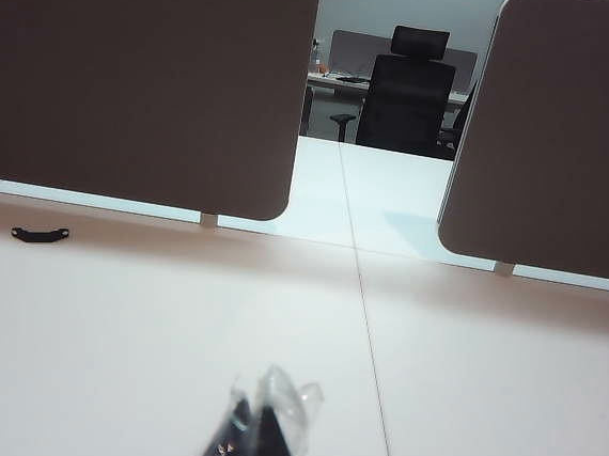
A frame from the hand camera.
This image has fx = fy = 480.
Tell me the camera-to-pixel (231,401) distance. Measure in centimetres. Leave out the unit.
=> 35.9
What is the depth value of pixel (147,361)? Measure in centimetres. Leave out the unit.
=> 38.5
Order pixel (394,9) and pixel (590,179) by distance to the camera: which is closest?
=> pixel (590,179)
